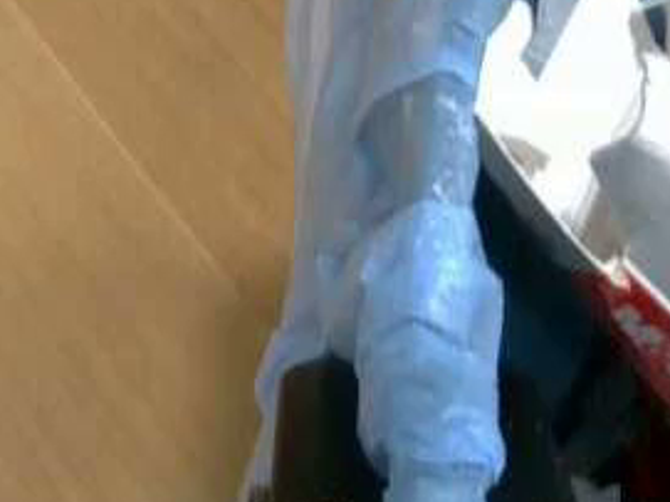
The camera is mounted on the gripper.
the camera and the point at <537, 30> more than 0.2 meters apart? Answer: No.
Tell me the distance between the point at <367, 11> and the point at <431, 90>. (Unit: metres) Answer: 0.021 meters.
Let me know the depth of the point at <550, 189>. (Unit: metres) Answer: 0.117 meters.
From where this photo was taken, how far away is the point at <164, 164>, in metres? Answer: 0.407 meters.
